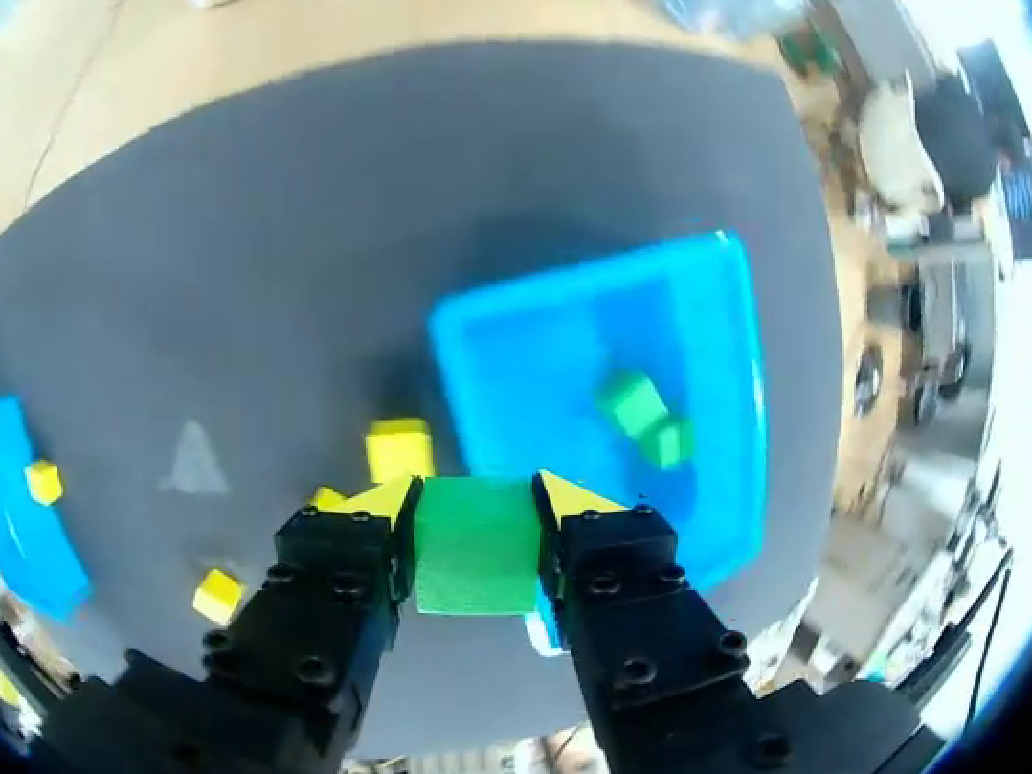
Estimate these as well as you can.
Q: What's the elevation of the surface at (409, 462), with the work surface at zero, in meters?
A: It's 0.032 meters up.
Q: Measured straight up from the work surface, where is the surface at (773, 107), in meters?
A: It's 0.000 meters up.
